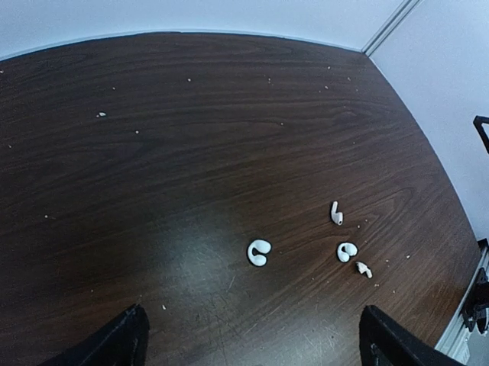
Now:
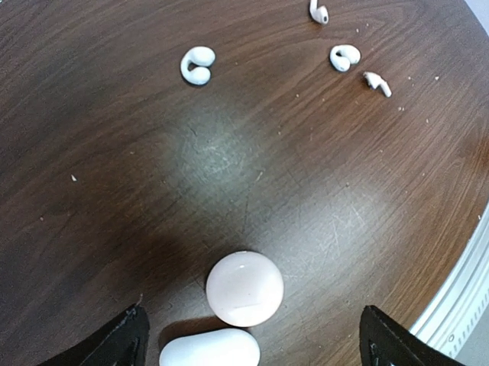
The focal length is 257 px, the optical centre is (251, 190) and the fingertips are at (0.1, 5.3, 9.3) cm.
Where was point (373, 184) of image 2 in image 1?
[349, 336]
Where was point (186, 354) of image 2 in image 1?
out of view
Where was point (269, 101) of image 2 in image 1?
[296, 282]
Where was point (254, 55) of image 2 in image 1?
[292, 247]
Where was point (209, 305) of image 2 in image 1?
out of view
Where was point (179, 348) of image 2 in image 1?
out of view
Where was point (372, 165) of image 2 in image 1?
[350, 325]
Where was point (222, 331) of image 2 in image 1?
out of view
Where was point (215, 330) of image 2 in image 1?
out of view
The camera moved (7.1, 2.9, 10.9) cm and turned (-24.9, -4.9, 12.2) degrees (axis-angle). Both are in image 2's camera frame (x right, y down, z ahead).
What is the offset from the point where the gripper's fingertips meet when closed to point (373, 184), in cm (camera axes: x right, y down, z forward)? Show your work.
Match in image 1: (349, 336)
Lens distortion: too large to triangulate
Depth ≈ 19.6 cm
Right of the camera ≈ 10.1 cm
Down from the camera ≈ -0.5 cm
Offset = (right, down, depth) - fingertips = (10.1, -0.5, 19.6) - (0.1, 5.3, 9.3) = (10.0, -5.8, 10.3) cm
Would the fingertips close on that exact spot? no
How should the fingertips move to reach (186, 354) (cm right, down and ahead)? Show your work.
Match in image 1: out of view, so can't triangulate
Depth ≈ 13.4 cm
Right of the camera ≈ -4.0 cm
Down from the camera ≈ 10.1 cm
Offset = (right, down, depth) - fingertips = (-4.0, 10.1, 13.4) - (0.1, 5.3, 9.3) = (-4.1, 4.8, 4.1) cm
Would the fingertips close on that exact spot? no
